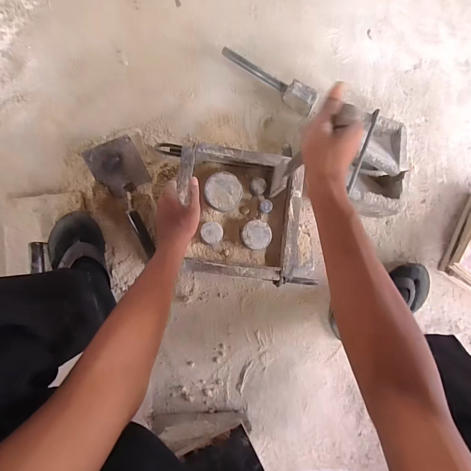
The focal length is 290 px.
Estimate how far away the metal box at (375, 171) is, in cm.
69.7
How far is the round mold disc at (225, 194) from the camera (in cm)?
57.4
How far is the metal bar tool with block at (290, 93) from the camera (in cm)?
71.4
